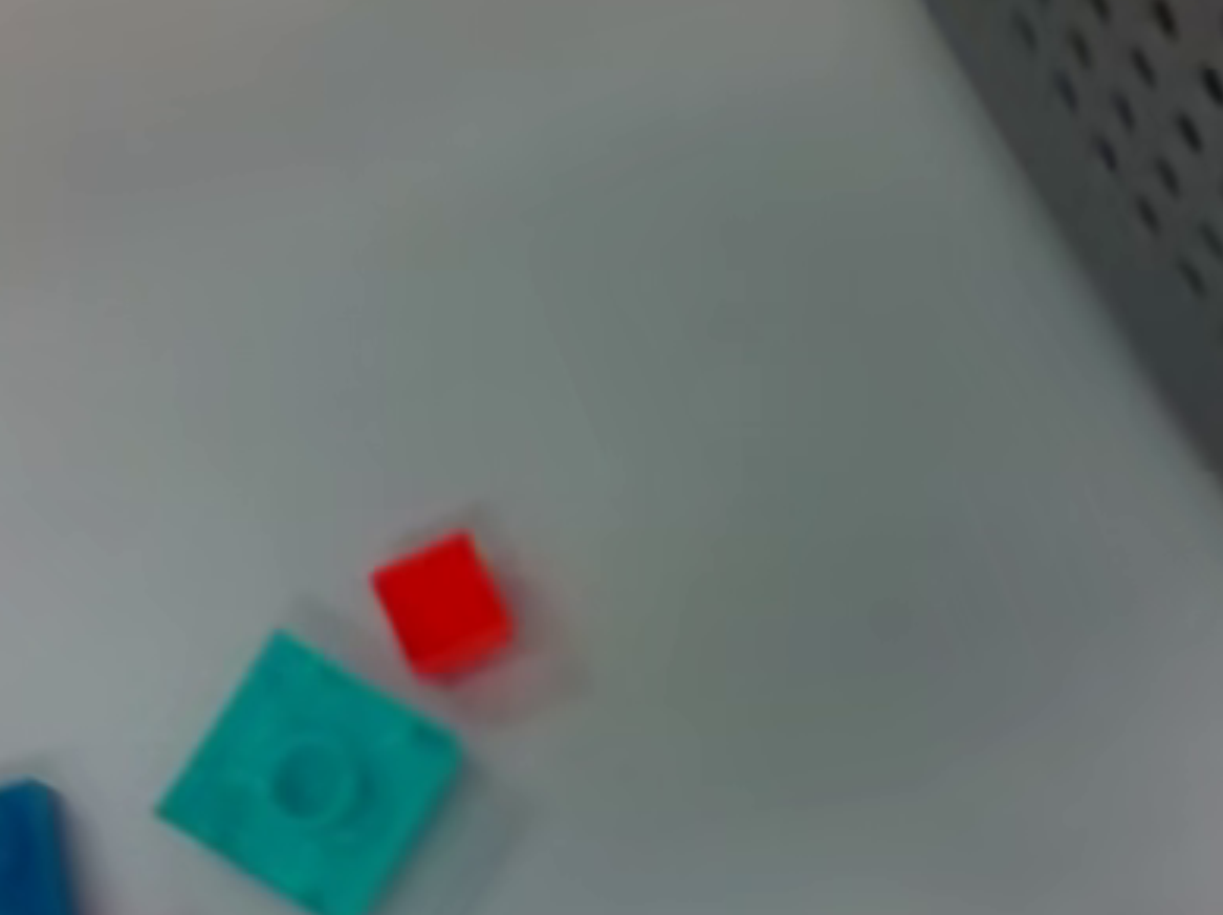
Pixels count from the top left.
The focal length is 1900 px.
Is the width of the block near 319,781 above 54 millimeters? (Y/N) N
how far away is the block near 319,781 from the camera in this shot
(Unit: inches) 10.6 inches
